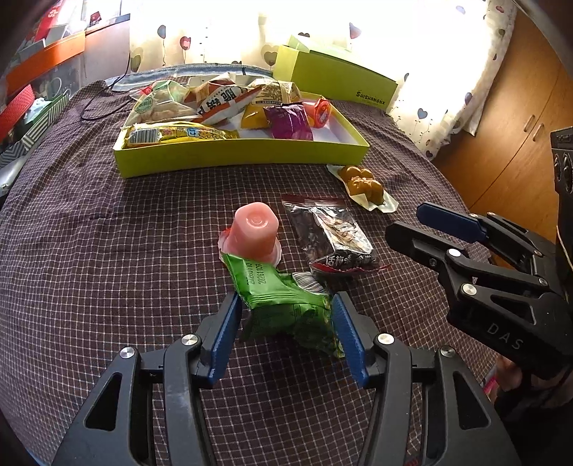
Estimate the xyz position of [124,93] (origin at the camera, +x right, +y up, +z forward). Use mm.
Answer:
(-319, 292, 272)

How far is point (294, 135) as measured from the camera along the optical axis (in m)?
0.216

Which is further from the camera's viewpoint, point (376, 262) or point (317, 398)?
point (376, 262)

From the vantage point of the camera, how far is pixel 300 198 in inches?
7.76

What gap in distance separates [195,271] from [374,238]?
0.160 metres

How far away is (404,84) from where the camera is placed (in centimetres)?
55.7

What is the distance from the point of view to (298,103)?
0.222 m

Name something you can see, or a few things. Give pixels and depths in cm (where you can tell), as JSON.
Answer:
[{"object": "wooden wardrobe", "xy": [519, 125]}, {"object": "green packet", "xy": [287, 305], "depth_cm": 10.8}]

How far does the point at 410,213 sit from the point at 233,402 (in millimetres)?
260

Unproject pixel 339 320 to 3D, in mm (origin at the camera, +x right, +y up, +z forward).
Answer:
(26, -38, 99)

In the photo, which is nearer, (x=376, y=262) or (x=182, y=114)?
(x=376, y=262)

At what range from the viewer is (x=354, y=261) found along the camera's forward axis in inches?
5.66

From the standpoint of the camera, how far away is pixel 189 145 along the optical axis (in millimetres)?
167

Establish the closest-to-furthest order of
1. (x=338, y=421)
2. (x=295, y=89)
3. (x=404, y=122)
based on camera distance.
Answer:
(x=338, y=421) → (x=295, y=89) → (x=404, y=122)

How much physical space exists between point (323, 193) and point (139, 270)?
0.177 m

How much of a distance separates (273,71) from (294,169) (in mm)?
409

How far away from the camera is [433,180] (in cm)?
31.3

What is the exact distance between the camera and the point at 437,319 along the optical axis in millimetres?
164
